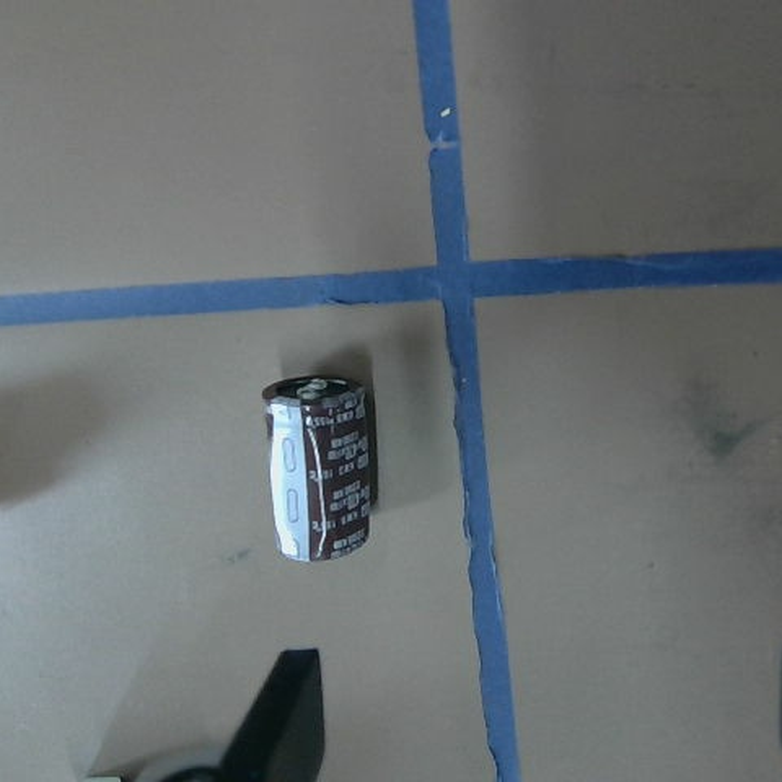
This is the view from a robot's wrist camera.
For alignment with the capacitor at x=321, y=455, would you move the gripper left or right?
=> Confirmed: left.
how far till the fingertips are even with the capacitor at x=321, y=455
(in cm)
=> Roughly 6.1 centimeters ahead of the tips.
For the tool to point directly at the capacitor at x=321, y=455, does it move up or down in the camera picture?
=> The answer is up.
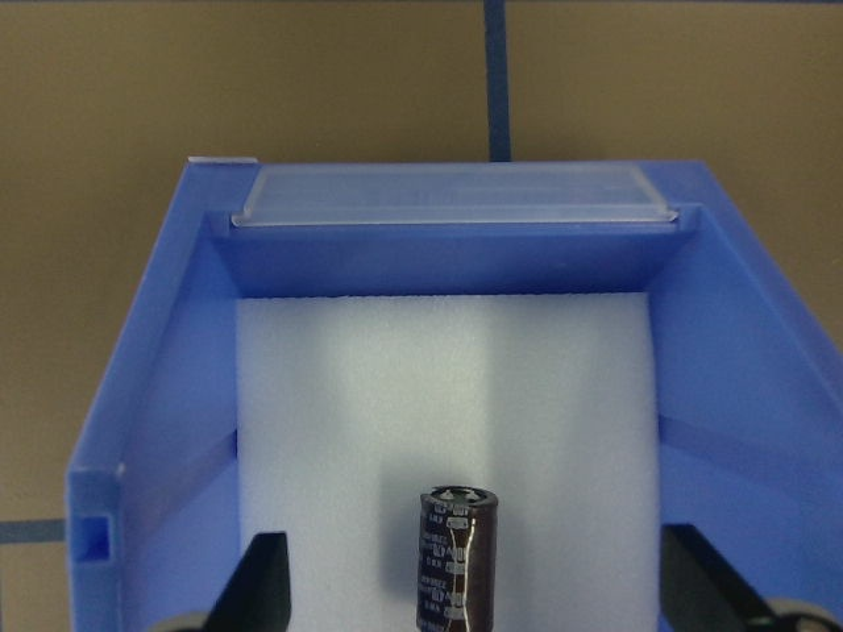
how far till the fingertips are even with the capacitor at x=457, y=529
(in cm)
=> Roughly 6.2 centimeters ahead of the tips.
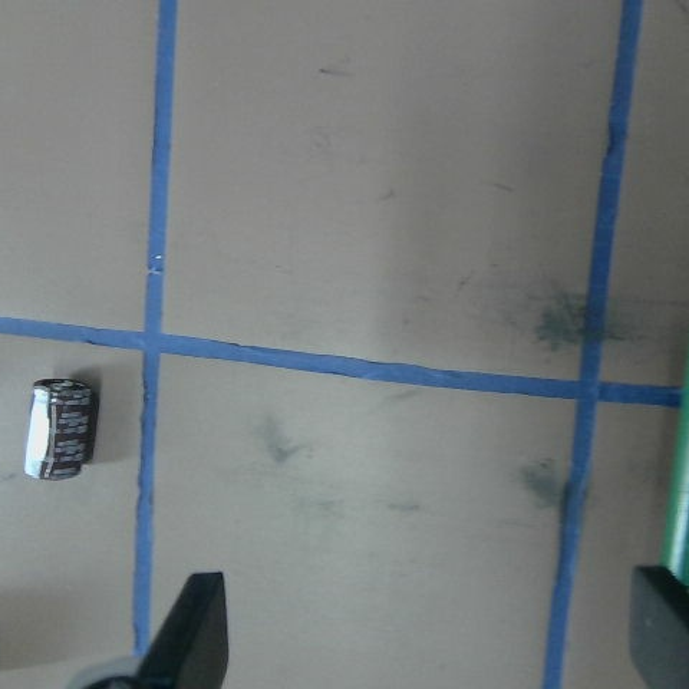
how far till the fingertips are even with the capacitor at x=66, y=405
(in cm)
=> Roughly 20.2 centimeters ahead of the tips.
